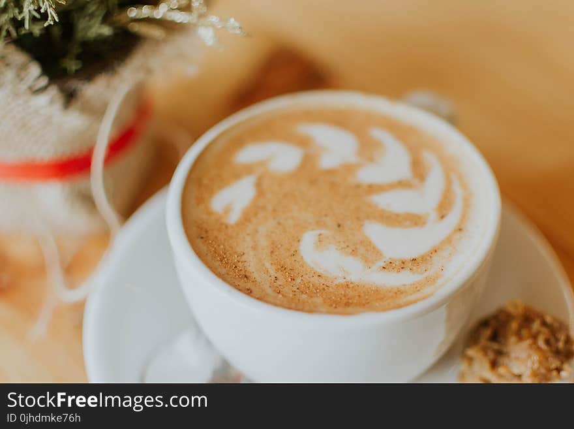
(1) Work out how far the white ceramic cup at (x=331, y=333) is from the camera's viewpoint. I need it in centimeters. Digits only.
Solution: 28.0
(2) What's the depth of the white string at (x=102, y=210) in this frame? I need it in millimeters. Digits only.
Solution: 364
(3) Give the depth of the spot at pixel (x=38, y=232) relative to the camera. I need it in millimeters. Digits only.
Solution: 371
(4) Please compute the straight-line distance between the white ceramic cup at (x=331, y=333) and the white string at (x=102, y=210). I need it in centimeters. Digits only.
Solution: 12.3
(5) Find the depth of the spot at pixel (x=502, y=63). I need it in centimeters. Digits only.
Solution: 44.1
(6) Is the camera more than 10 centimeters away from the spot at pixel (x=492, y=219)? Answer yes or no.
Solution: Yes.
